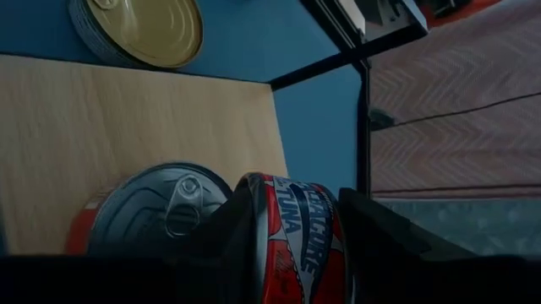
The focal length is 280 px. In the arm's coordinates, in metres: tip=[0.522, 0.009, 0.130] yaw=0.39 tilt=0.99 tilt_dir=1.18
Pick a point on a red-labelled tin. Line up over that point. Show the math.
Red-labelled tin: pixel (297, 241)
Going straight down, the gripper lands at: (299, 200)
Gap right in the picture ≈ -0.018 m
Gap up in the picture ≈ -0.015 m
Picture right, in the arm's axes = (cos(yaw), sin(yaw)) = (cos(0.39), sin(0.39)) = (0.925, 0.380)
Picture up, in the arm's axes = (-sin(yaw), cos(yaw)) = (-0.380, 0.925)
Move = gap right · picture right + gap up · picture up = -0.018 · (0.925, 0.380) + (-0.015) · (-0.380, 0.925) = (-0.011, -0.021) m
Target = tip + move = (0.522, 0.009) + (-0.011, -0.021) = (0.511, -0.012) m
Length of the move = √((-0.011)² + (-0.021)²) = 0.024 m
Lined up before the move (within 0.02 m)? 0.024 ≥ 0.02, so no
